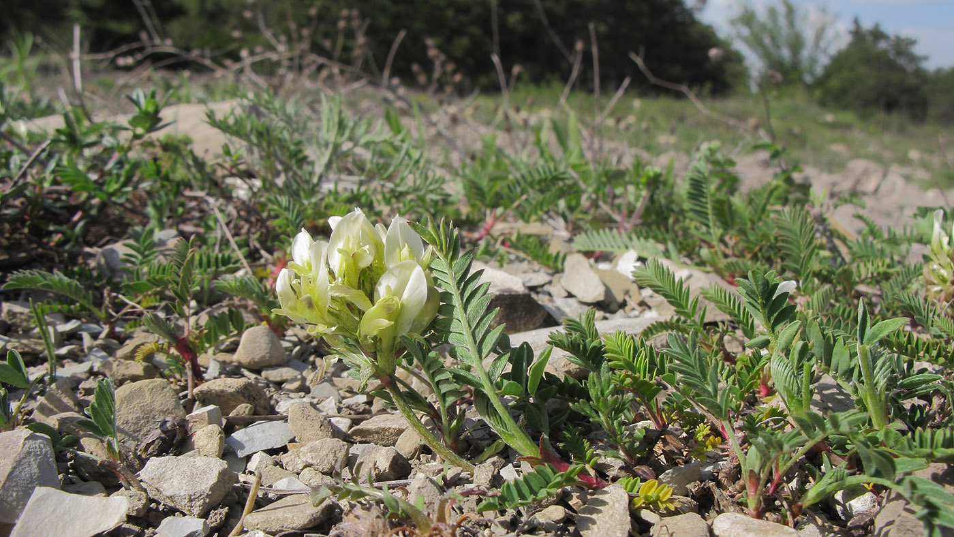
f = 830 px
Would the white flower cluster at x=360, y=283 make it through a 4 inches-wide passage?
=> Yep.
What size is the plant stem at x=424, y=430 along its longest edge, in inches?
=> 1.5 inches.
Give me the width of the cream-colored flower at x=353, y=247, please. Give it in inches.
=> 0.7 inches.
Please tell me how long the cream-colored flower at x=353, y=247 is. Give it in inches.
=> 1.0 inches.
What's the physical length of the pebble at x=188, y=482, in inches?
=> 1.2 inches.
How much distance separates the camera from the plant stem at x=424, y=430, in inches?
=> 10.9 inches.
